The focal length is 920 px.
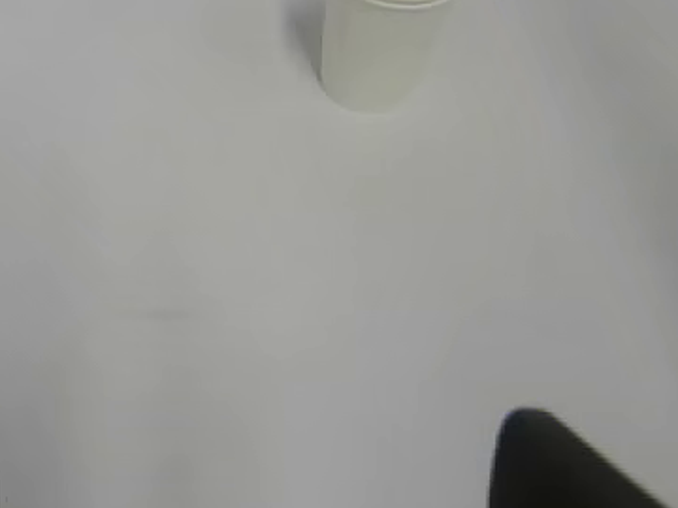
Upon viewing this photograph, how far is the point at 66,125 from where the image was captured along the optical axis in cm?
45.6

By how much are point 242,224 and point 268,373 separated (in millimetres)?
81

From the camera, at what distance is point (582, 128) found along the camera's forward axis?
0.512 m

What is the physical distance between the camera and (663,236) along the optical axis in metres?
0.472

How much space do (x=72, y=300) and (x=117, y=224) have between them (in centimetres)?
4.6

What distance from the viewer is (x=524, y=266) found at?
44.6 centimetres

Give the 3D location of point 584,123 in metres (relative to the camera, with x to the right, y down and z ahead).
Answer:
(0.131, -0.071, 0.516)

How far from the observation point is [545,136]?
505mm

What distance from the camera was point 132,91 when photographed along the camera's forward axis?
1.572 feet

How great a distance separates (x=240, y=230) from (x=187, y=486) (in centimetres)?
12.8

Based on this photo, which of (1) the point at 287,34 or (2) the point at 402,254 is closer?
(2) the point at 402,254

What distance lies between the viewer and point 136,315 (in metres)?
0.394

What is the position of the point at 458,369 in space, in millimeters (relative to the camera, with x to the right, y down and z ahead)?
(50, 49, 404)

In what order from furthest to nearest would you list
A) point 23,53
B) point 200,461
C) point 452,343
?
point 23,53 > point 452,343 > point 200,461

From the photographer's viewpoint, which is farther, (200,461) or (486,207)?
(486,207)

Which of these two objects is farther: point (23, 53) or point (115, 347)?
point (23, 53)

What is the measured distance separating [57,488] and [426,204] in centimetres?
22.0

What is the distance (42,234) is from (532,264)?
0.747 ft

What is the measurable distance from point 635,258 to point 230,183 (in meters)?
0.195

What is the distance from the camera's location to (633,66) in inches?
21.75

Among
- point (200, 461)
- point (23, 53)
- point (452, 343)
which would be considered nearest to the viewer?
point (200, 461)

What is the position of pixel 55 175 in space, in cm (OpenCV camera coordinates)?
(-13.6, -3.7, 43.4)

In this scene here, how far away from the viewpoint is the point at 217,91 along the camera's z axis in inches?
19.26
